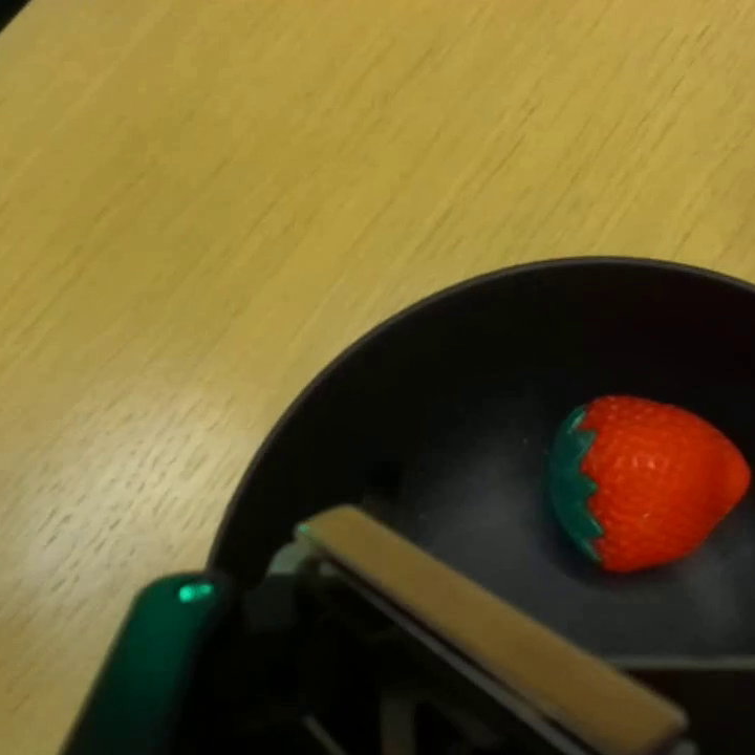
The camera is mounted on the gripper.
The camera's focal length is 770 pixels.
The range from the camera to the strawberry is 19.0 cm.
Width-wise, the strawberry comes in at 4.7 cm.
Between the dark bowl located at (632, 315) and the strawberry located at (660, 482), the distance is 4.2 cm.
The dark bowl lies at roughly 18.5 cm from the camera.
